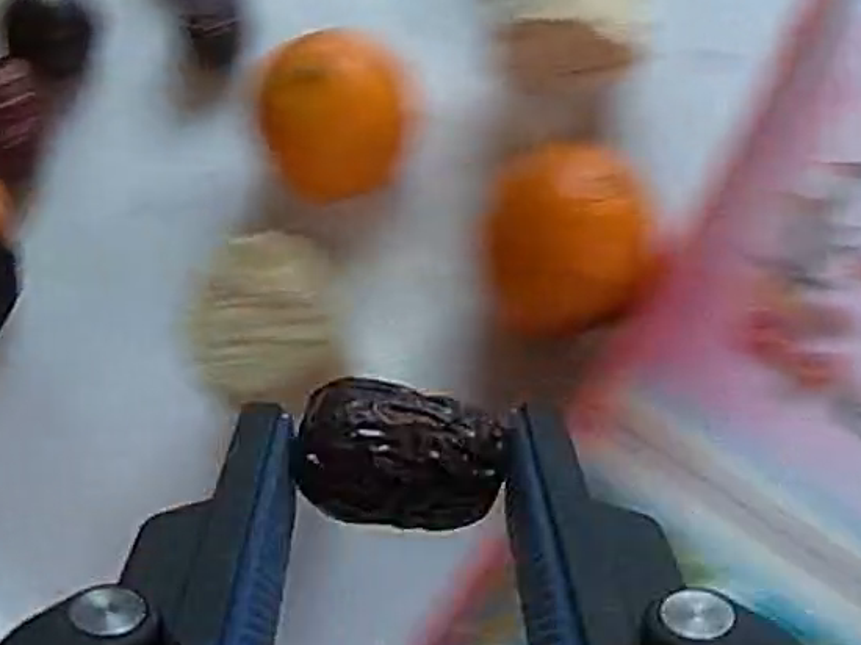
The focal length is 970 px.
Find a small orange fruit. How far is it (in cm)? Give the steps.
Pixel: (338, 104)
Endpoints: (311, 33), (364, 192)
Size in pixels = √((364 - 311)² + (192 - 33)²) = 168 px
True size ≈ 3.4 cm
Distance from the camera = focal length · true size / size in pixels = 970 · 3.4 / 168 = 19.6 cm
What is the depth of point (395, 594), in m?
0.16
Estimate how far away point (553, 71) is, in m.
0.20
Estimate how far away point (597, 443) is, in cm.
17.6
